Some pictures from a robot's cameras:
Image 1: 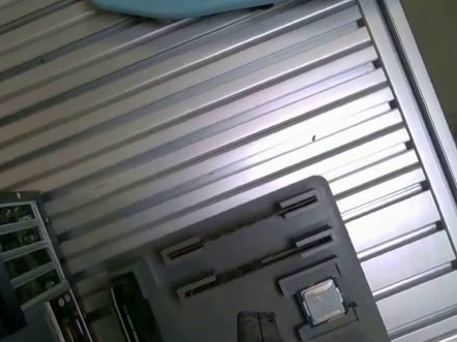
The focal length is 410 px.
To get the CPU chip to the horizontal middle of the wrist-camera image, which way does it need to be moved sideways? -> left
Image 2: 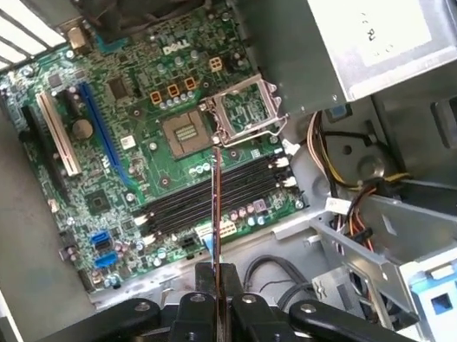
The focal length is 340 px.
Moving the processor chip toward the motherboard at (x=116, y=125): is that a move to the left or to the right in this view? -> left
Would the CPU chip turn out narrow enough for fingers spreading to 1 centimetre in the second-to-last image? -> no
